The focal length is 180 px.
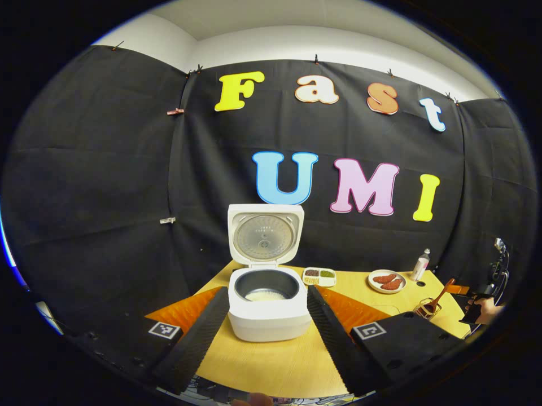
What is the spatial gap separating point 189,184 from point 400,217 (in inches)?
46.43

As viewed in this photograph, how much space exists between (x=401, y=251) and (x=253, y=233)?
830 millimetres

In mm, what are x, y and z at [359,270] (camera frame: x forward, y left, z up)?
(842, -493, -416)

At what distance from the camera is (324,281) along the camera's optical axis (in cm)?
72.4

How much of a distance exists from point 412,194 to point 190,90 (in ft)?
4.849

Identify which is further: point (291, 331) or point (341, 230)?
point (341, 230)

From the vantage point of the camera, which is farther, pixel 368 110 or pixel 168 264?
pixel 168 264

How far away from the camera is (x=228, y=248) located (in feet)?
3.371

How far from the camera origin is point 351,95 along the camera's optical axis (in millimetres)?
738

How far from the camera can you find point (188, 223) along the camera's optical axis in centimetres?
99.3

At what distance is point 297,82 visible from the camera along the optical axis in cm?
77.5

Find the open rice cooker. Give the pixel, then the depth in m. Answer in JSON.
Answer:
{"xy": [266, 304], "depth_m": 0.377}

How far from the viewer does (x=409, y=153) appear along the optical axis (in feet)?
2.301

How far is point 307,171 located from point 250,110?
476 millimetres

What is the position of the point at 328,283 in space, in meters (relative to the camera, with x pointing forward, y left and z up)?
(0.699, -0.260, -0.403)

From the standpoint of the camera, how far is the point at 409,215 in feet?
2.472

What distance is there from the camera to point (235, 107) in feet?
2.798

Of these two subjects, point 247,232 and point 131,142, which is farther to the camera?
point 131,142
